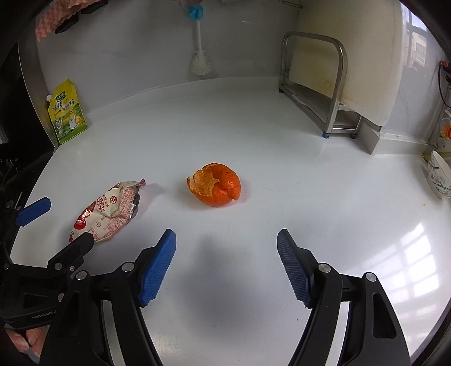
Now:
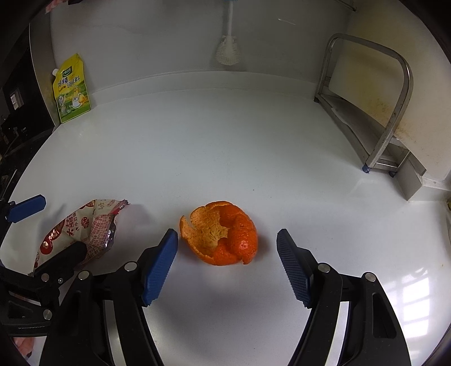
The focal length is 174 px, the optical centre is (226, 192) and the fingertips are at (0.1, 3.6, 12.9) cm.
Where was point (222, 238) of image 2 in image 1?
[216, 183]
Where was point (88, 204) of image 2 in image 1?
[114, 186]
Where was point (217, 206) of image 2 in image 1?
[209, 167]
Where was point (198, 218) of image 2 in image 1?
[198, 179]
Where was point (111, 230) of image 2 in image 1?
[134, 202]
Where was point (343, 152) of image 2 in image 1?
[305, 127]
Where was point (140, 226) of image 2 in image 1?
[157, 197]
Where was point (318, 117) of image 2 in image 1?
[282, 104]
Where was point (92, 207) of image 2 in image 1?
[118, 187]
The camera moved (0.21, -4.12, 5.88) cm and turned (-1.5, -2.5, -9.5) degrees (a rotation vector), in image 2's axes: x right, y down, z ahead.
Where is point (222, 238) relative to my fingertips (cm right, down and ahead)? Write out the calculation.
Match in image 1: (216, 183)
Lens distortion: small
With the camera's turn undone = (216, 183) rotated by (1.5, 2.5, 9.5) degrees = (226, 178)
Shift in y = 178 - 238 = -60 px
Pixels from centre = 178 - 192 = -14 px
Depth = (focal length × move down - pixels from centre × move ahead) / shift = (174 × (-4.12) - (-14) × 5.88) / (-60) = (-716.88 - (-82.32)) / (-60) = -634.56 / (-60) = 10.6 cm
Right of the camera = (x - centre x) × depth / focal length = (222 - 226) × 10.6 / 174 = -0.2 cm
Down from the camera = (y - centre y) × depth / focal length = (238 - 192) × 10.6 / 174 = 2.8 cm
From the fingertips = (right, down, depth) - fingertips = (-0.2, 2.8, 10.6) - (0.1, 3.6, 12.9) = (-0.3, -0.8, -2.3) cm
Between the fingers? maybe
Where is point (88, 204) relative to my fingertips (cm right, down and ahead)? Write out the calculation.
Match in image 1: (114, 186)
Lens distortion: too large to triangulate
Estimated depth ≈ 11.4 cm
Right of the camera ≈ -11.8 cm
Down from the camera ≈ 1.1 cm
From the fingertips = (right, down, depth) - fingertips = (-11.8, 1.1, 11.4) - (0.1, 3.6, 12.9) = (-11.9, -2.5, -1.5) cm
Between the fingers? no
